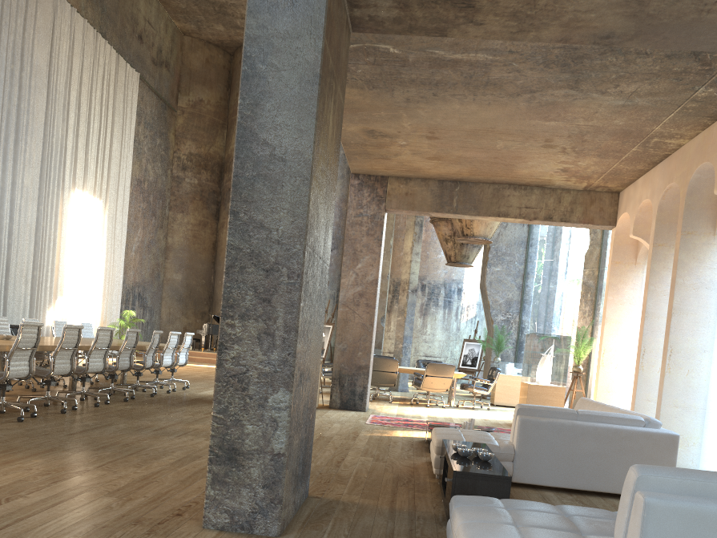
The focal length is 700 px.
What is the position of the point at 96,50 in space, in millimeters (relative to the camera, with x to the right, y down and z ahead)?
(-6969, -5733, 19652)

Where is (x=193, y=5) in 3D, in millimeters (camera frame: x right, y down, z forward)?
(-5398, -8481, 24417)

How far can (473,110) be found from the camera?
8.33m

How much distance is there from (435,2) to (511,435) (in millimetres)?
3568

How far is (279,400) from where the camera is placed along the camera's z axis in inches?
151

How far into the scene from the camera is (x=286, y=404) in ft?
12.6

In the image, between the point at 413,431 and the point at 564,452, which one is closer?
the point at 564,452

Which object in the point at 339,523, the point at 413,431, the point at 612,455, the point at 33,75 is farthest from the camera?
the point at 33,75

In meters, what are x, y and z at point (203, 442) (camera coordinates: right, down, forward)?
(-1.54, 1.70, 6.77)

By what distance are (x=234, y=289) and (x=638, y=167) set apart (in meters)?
7.71

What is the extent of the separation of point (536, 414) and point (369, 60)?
374 cm

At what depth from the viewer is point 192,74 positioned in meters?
26.9

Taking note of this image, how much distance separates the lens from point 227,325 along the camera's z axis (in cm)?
390

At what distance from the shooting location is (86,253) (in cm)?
1942

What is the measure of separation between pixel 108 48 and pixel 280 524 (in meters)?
19.3

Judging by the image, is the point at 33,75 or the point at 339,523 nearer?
the point at 339,523

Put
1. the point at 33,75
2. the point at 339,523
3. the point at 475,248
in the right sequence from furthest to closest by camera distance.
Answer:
the point at 475,248
the point at 33,75
the point at 339,523

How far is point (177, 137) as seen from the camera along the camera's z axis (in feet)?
86.9

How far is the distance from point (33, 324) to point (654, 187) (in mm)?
7930

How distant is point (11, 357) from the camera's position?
6947 millimetres

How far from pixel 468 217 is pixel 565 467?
6.39m

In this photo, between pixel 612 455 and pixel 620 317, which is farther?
pixel 620 317

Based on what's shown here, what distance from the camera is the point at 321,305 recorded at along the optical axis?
15.7 feet
